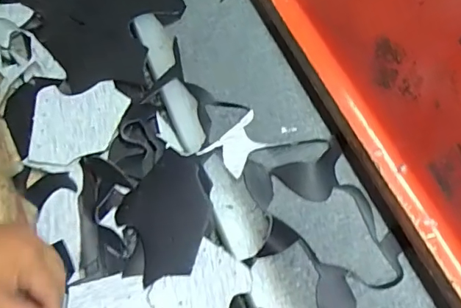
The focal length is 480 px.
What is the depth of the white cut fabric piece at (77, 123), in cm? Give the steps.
Edge pixels: (34, 104), (129, 104)
Physical span ≈ 11.0 cm
Span in pixels = 129 − 34 = 95 px
Distance from the camera = focal length × physical span ÷ span in pixels = 480 × 11.0 ÷ 95 = 55.6 cm
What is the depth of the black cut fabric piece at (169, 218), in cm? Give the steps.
Edge pixels: (164, 151), (163, 277)
Physical span ≈ 13.5 cm
Span in pixels = √((164 − 163)² + (277 − 151)²) = 126 px
Distance from the camera = focal length × physical span ÷ span in pixels = 480 × 13.5 ÷ 126 = 51.4 cm
